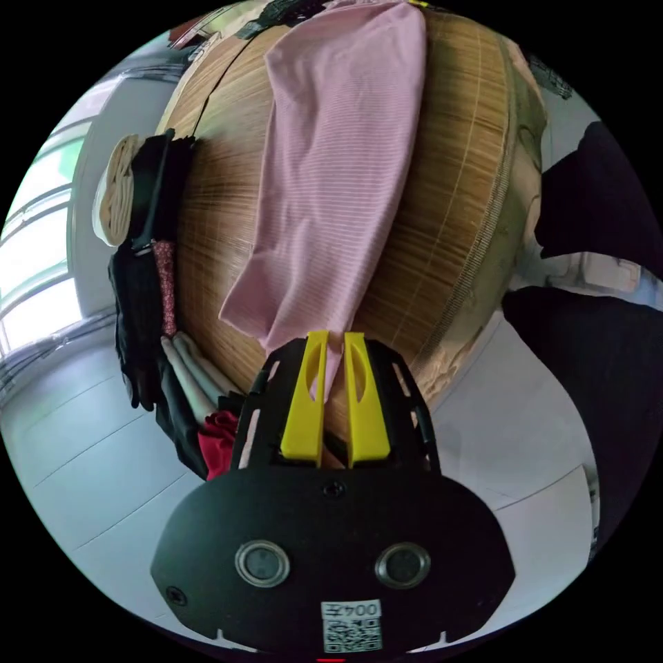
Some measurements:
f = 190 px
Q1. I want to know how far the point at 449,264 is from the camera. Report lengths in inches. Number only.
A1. 7.7

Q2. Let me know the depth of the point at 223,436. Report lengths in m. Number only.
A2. 0.444

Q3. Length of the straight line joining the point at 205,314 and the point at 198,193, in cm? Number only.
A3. 39.6

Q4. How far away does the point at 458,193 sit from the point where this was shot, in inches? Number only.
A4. 6.3

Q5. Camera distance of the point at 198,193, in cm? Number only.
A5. 40.4

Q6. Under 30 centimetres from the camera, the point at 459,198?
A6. Yes

